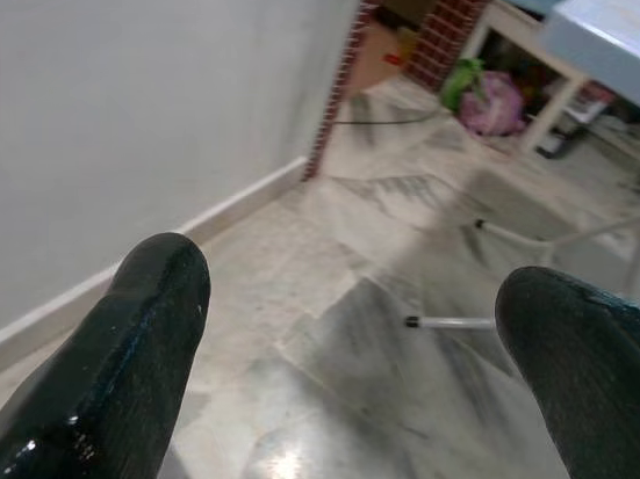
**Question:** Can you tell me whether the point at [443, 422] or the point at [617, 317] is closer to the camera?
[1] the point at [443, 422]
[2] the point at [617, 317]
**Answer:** 2

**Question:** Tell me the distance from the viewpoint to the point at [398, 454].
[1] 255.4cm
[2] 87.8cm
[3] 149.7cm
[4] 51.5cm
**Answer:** 2

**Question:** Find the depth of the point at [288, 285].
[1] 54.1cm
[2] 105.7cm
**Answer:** 2

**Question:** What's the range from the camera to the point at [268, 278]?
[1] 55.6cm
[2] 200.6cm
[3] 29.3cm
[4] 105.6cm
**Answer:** 4

